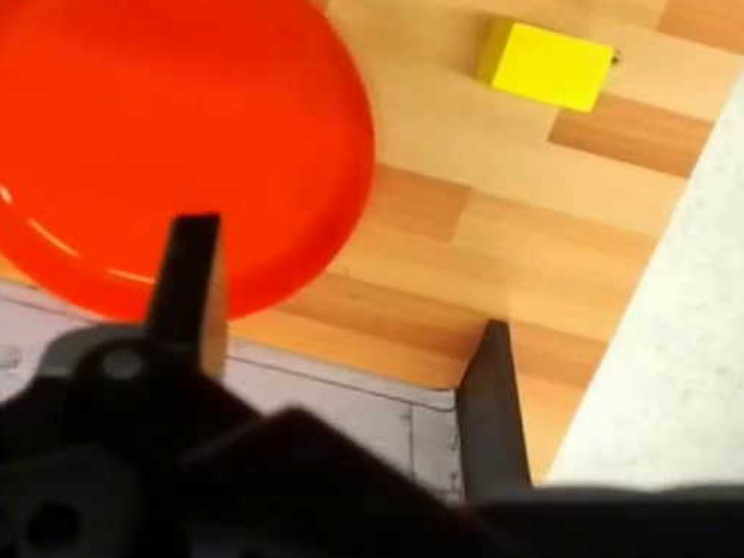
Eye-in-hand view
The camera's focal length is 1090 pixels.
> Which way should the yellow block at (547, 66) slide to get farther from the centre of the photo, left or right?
right
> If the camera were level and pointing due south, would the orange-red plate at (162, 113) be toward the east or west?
east
